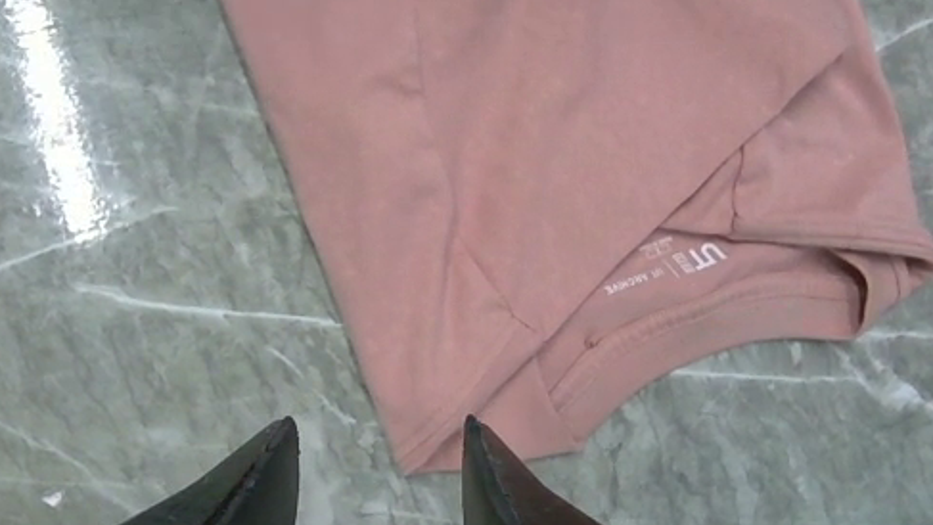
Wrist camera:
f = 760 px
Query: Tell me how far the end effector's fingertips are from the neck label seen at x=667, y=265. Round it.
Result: about 0.21 meters
